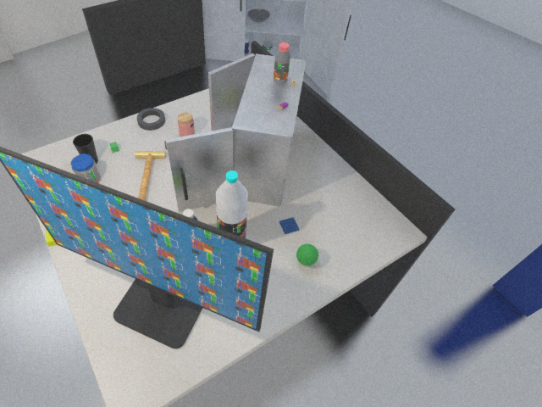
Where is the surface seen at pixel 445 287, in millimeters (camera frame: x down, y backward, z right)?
(407, -1931, 842)

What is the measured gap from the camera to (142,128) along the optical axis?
1.503 meters

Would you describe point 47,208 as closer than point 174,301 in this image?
Yes

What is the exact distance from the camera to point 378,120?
2677 mm

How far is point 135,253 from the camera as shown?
824mm

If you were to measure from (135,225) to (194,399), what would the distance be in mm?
1090

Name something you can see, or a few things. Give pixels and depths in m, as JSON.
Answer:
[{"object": "cup", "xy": [87, 149], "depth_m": 1.295}, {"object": "hammer", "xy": [147, 168], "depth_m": 1.346}, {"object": "bottle", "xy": [282, 64], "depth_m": 1.166}]

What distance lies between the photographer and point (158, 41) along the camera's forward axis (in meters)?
2.589

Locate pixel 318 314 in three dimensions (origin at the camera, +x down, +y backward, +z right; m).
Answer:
(0.508, -1.788, 0.218)

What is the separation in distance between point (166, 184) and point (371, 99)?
1954 mm

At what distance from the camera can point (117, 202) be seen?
0.681m

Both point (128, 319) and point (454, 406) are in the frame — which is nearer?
point (128, 319)

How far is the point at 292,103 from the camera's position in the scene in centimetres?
116.6

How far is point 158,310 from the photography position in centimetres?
104.8

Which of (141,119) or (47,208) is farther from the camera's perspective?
(141,119)

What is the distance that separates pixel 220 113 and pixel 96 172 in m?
0.484

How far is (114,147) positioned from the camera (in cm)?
140.0

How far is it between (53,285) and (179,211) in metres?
0.945
